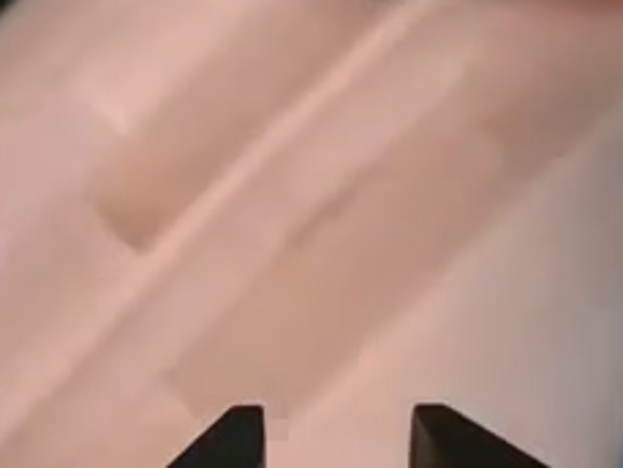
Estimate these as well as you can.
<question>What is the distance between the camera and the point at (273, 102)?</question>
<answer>Roughly 37.3 centimetres</answer>
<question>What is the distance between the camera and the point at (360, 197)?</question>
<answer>Roughly 35.1 centimetres</answer>
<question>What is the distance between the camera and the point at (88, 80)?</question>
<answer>Roughly 39.5 centimetres</answer>
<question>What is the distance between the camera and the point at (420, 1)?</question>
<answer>Roughly 37.4 centimetres</answer>
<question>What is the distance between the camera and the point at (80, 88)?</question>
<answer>Roughly 39.5 centimetres</answer>
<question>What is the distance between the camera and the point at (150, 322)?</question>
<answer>Roughly 35.2 centimetres</answer>
